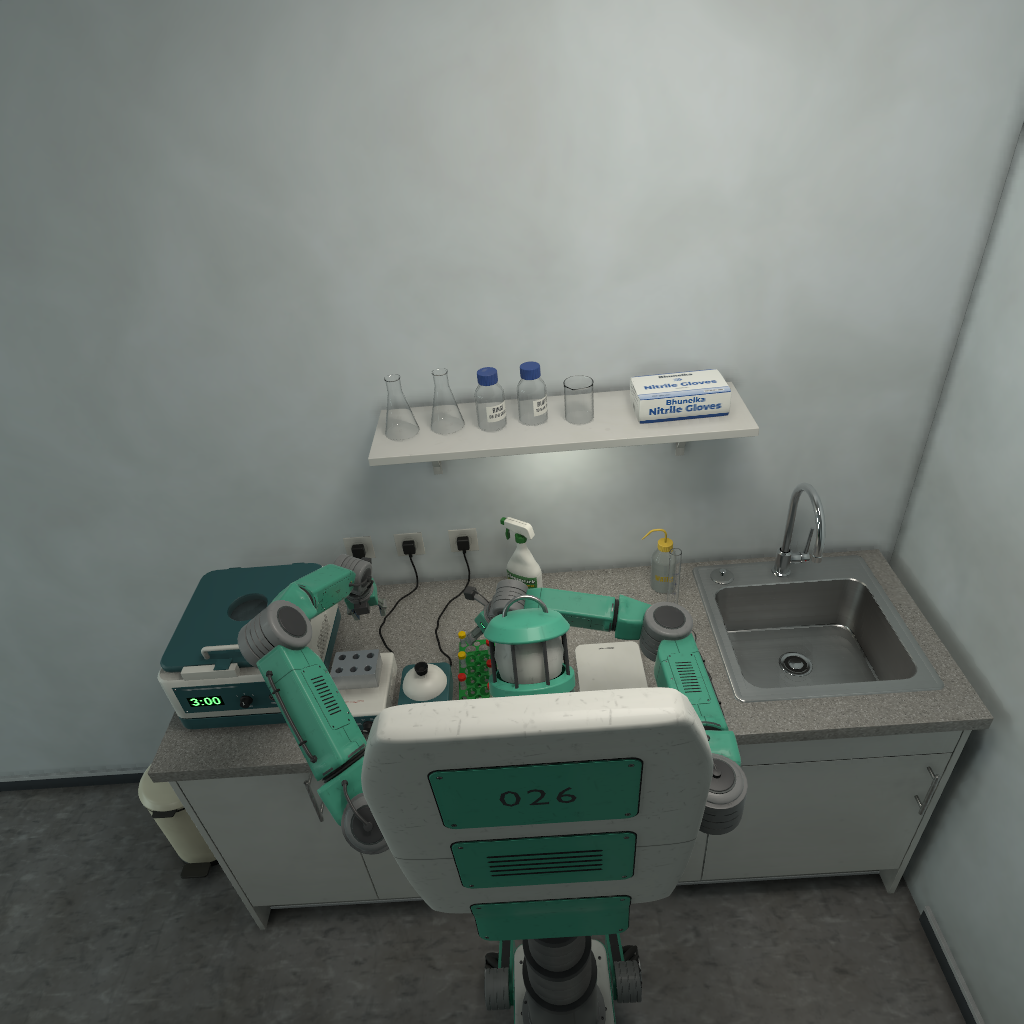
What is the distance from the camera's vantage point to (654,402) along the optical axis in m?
1.655

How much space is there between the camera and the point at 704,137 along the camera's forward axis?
4.909 ft

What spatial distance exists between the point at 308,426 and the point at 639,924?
179.4 centimetres

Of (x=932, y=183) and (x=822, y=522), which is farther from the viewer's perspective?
(x=822, y=522)

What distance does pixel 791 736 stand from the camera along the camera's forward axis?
1.689m

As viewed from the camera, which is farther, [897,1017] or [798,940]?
[798,940]

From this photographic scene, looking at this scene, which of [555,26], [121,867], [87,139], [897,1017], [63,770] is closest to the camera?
[555,26]

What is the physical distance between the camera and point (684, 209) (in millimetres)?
1580

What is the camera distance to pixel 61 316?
169.5 centimetres

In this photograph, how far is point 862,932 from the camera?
2150 millimetres

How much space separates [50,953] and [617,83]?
2.947 m

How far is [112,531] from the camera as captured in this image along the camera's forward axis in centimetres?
207.2

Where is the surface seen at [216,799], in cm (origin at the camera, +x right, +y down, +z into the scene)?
(-76.8, 74.7, 186.5)

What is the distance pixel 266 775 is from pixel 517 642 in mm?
1082

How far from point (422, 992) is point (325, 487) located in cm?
151.0

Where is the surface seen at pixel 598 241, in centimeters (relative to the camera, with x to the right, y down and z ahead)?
(19.5, -60.9, 161.7)

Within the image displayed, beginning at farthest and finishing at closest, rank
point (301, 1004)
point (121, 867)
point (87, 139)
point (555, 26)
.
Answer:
1. point (121, 867)
2. point (301, 1004)
3. point (87, 139)
4. point (555, 26)

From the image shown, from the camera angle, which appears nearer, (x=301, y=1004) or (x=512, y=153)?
(x=512, y=153)

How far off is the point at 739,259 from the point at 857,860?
1.740 metres

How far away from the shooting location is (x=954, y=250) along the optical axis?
5.392 feet

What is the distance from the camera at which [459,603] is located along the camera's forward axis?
2118mm

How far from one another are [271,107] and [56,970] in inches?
101.01

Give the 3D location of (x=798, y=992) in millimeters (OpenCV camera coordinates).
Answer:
(814, 1365, 2039)
